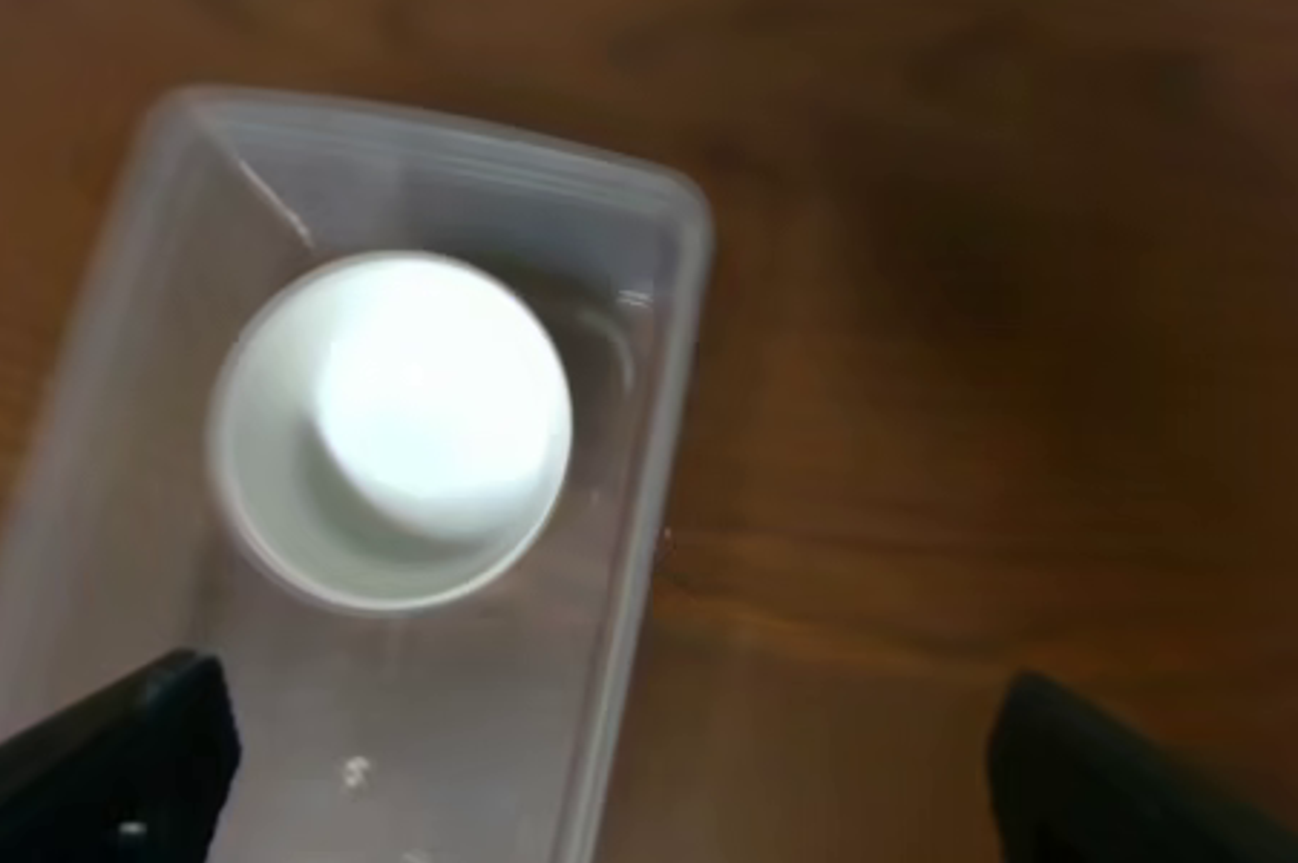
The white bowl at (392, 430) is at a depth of 33.7 cm.
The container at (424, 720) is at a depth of 35.0 cm.
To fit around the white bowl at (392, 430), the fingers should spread 11.8 cm.
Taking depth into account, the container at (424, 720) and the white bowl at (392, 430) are 11.1 cm apart.
